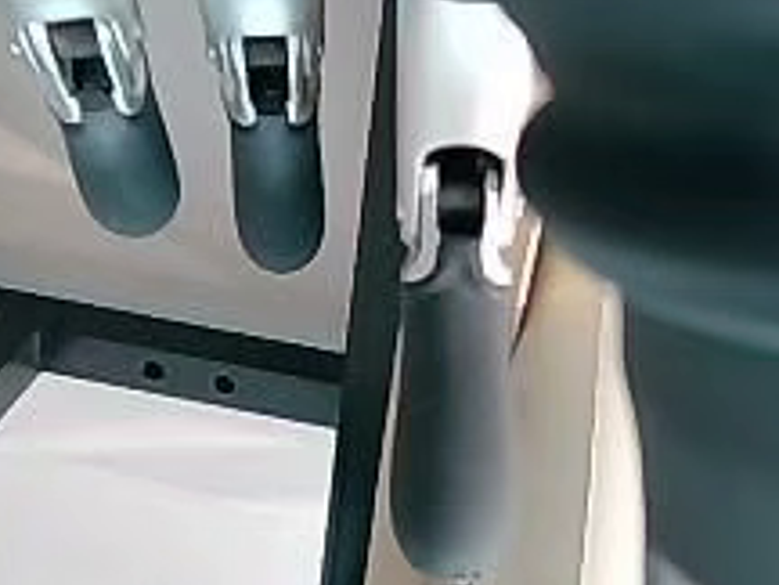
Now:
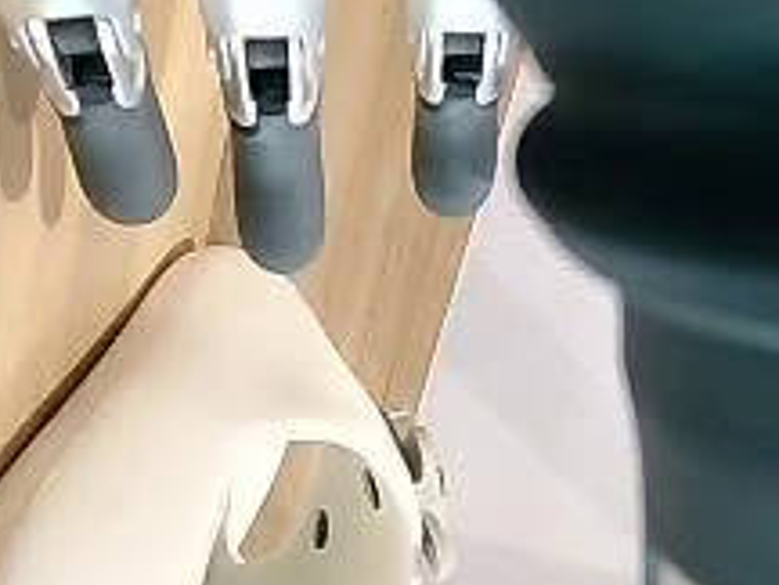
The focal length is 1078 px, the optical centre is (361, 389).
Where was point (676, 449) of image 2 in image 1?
on the gripper
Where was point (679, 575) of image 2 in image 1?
on the gripper
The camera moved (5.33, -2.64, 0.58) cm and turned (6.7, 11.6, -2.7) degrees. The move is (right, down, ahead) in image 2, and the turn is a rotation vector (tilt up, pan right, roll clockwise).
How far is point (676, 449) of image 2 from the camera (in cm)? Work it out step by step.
In image 1: it moves with the camera, so can't triangulate
Depth ≈ 5.8 cm
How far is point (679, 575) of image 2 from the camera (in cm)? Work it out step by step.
In image 1: it moves with the camera, so can't triangulate
Depth ≈ 6.1 cm
